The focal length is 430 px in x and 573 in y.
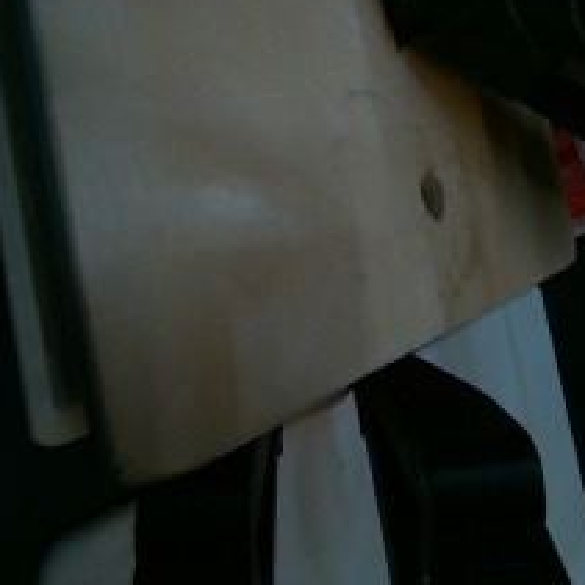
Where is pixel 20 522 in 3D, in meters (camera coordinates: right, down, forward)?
(-0.081, 0.051, 0.132)

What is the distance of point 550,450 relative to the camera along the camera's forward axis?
0.287 metres

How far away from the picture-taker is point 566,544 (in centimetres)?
28.2

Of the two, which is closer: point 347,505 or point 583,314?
point 347,505

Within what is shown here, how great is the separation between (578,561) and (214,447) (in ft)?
1.064

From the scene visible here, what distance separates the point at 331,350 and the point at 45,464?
107 mm

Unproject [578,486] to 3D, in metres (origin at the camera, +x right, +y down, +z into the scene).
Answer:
(0.203, 0.103, 0.302)

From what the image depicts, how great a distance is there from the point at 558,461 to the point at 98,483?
0.950 feet

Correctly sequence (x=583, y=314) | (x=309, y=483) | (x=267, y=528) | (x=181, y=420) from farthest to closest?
(x=583, y=314), (x=309, y=483), (x=267, y=528), (x=181, y=420)

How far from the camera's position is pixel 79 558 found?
0.453ft

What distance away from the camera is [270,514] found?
112mm

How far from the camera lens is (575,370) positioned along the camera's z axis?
0.336 m

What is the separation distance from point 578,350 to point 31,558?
0.377m

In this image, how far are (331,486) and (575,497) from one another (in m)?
0.219

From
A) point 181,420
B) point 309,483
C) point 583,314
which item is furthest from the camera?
point 583,314

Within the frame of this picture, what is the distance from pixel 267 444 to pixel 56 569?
8.9 centimetres

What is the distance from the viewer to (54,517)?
0.137 meters

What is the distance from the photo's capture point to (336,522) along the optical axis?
182mm

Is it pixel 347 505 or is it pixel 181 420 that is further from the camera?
pixel 347 505

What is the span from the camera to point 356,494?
190 millimetres

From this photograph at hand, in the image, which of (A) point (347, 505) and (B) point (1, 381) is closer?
(B) point (1, 381)

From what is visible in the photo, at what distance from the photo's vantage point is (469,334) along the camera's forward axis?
25.6 centimetres

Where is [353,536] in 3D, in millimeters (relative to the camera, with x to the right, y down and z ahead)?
(26, 78, 186)
